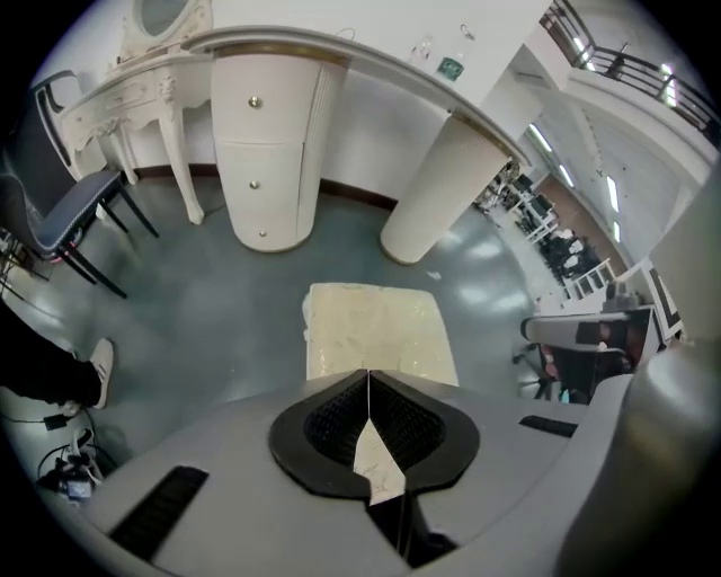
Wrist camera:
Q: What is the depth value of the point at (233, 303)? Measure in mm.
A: I'd say 527 mm.
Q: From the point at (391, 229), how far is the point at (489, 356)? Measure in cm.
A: Roughly 88.9 cm.
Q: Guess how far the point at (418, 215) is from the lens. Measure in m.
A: 0.659 m.
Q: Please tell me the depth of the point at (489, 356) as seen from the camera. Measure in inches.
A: 31.3 in.
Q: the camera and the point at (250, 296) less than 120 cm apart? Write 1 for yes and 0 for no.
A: 1
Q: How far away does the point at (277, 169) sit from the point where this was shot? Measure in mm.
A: 379 mm.
